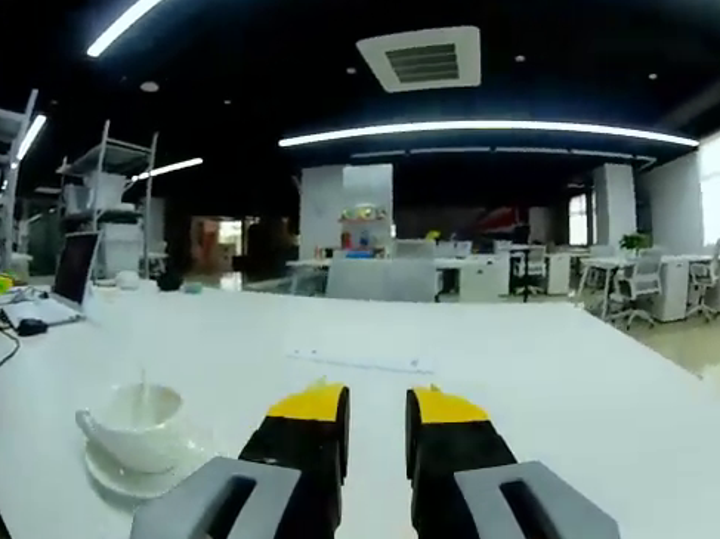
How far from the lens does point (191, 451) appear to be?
0.825ft

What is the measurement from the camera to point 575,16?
127.1cm

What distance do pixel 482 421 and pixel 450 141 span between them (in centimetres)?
509.1

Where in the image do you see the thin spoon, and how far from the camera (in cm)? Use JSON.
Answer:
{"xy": [142, 400], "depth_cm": 24.3}

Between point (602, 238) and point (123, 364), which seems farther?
point (602, 238)

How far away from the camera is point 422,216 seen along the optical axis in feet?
17.303

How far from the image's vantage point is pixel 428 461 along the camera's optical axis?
0.067 metres

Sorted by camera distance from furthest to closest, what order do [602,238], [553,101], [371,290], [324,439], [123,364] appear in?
[602,238]
[553,101]
[371,290]
[123,364]
[324,439]

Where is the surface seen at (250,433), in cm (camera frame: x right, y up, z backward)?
(-12.5, -18.8, -30.5)

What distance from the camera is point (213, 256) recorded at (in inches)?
201.90

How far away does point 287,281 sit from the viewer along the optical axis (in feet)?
12.560

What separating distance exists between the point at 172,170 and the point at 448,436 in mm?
6217

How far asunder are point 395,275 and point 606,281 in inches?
123.34

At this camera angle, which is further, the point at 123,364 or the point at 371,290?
the point at 371,290

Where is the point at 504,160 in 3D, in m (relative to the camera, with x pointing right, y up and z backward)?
(2.603, 1.939, -4.943)

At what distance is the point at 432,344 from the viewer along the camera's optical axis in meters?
0.628

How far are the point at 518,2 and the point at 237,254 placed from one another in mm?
5257

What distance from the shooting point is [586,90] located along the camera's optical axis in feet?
7.327
